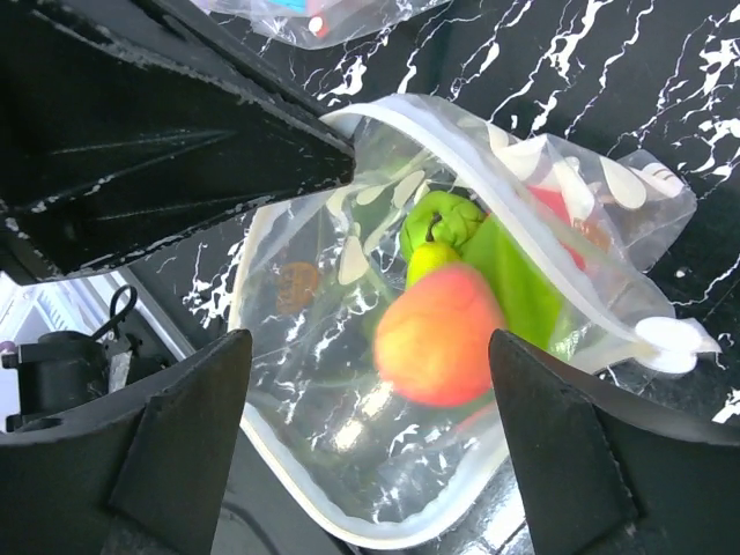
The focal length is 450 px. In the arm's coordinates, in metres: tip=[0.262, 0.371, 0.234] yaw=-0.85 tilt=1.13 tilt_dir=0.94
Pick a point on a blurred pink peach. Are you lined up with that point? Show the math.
Blurred pink peach: at (439, 335)
Spot straight below the gripper: (435, 352)
Gap right in the picture ≈ 0.002 m
Gap up in the picture ≈ 0.008 m
Picture right, in the arm's axes = (cos(yaw), sin(yaw)) = (cos(-0.85), sin(-0.85)) = (0.660, -0.751)
Picture up, in the arm's axes = (-sin(yaw), cos(yaw)) = (0.751, 0.660)
Move = gap right × picture right + gap up × picture up = 0.002 × (0.660, -0.751) + 0.008 × (0.751, 0.660) = (0.007, 0.004) m
New position = tip + move = (0.262, 0.371) + (0.007, 0.004) = (0.269, 0.375) m
Length of the move = √(0.007² + 0.004²) = 0.008 m
Lined up (within 0.02 m)? 0.008 < 0.02, so yes
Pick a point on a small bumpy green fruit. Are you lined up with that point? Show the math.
Small bumpy green fruit: at (439, 217)
Spot straight below the gripper: (435, 352)
Gap right in the picture ≈ -0.010 m
Gap up in the picture ≈ 0.085 m
Picture right, in the arm's axes = (cos(yaw), sin(yaw)) = (cos(-0.85), sin(-0.85)) = (0.660, -0.751)
Picture up, in the arm's axes = (-sin(yaw), cos(yaw)) = (0.751, 0.660)
Move = gap right × picture right + gap up × picture up = -0.010 × (0.660, -0.751) + 0.085 × (0.751, 0.660) = (0.057, 0.064) m
New position = tip + move = (0.262, 0.371) + (0.057, 0.064) = (0.319, 0.435) m
Length of the move = √(0.057² + 0.064²) = 0.086 m
Lined up (within 0.02 m)? 0.086 ≥ 0.02, so no
